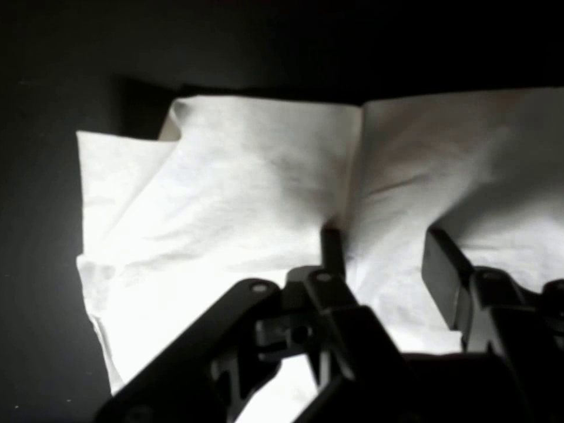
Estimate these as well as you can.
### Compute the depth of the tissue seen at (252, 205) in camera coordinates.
158 mm

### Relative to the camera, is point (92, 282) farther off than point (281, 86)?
yes

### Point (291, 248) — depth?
166 mm

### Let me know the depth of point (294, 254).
167 mm

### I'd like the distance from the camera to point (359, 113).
146 mm

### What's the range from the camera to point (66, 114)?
151 mm

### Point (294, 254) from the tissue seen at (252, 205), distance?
26 mm

